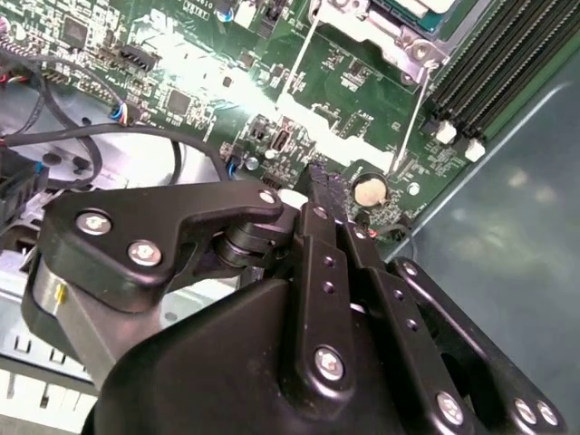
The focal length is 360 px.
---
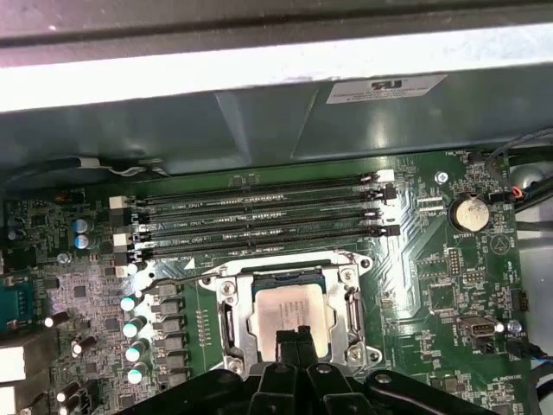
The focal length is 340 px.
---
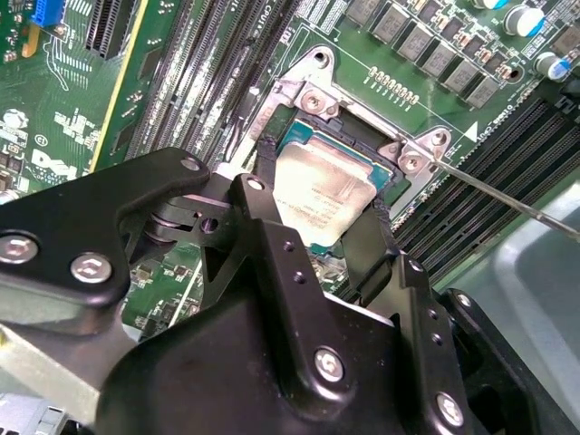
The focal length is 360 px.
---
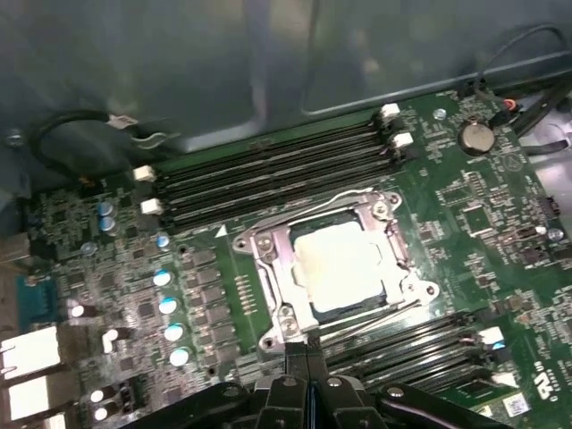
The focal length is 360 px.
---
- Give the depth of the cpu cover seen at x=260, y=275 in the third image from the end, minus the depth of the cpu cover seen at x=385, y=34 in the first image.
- 1.1 inches.
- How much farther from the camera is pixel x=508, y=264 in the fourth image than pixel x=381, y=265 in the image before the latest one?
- 3.2 inches.
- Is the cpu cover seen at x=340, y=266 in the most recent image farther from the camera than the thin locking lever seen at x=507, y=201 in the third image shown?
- Yes.
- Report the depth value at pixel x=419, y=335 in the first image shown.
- Approx. 3.2 inches.
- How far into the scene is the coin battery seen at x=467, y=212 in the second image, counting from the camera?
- Approx. 7.9 inches.
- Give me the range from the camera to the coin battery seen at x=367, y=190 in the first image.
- Approx. 8.6 inches.
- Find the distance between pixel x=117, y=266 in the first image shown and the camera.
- Approx. 2.6 inches.
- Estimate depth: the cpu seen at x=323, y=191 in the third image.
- Approx. 5.7 inches.
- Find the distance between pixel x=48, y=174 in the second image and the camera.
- Approx. 6.2 inches.
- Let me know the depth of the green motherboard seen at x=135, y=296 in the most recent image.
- Approx. 7.5 inches.
